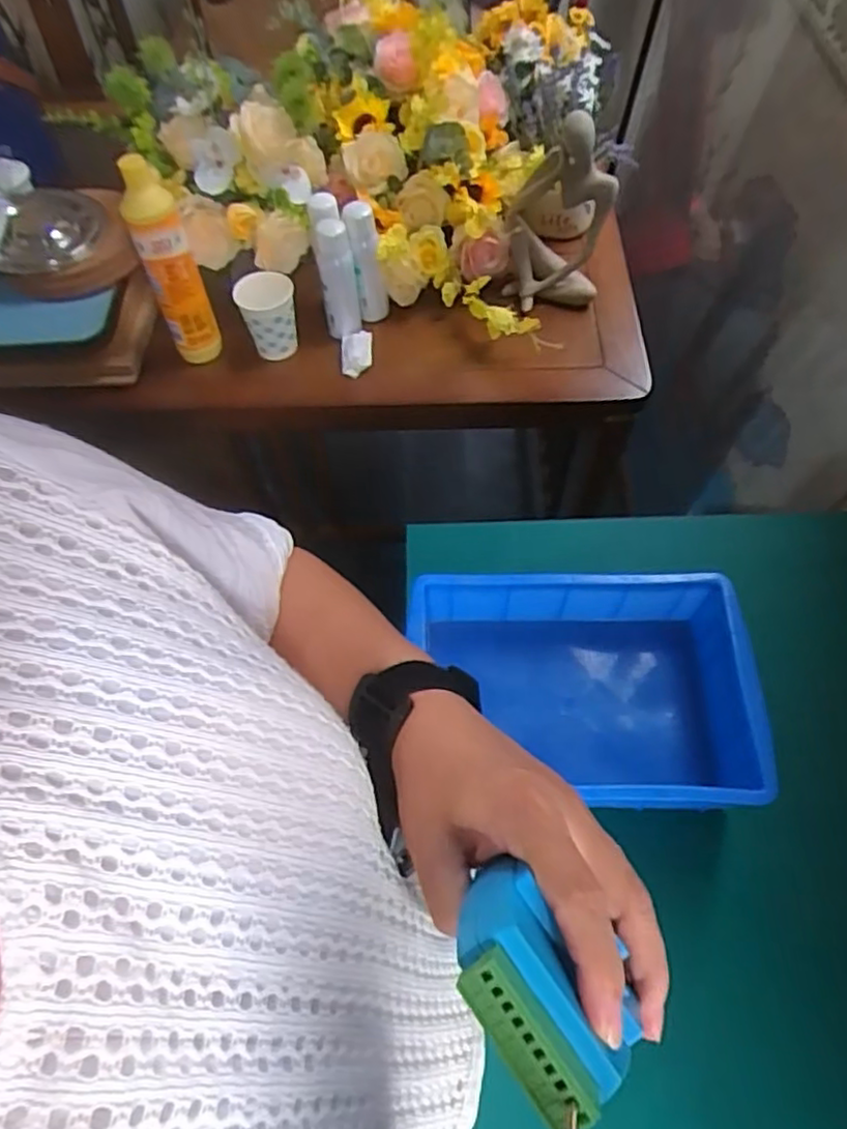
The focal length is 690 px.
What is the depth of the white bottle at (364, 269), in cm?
87.6
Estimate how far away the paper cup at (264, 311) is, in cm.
88.4
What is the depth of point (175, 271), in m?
0.81
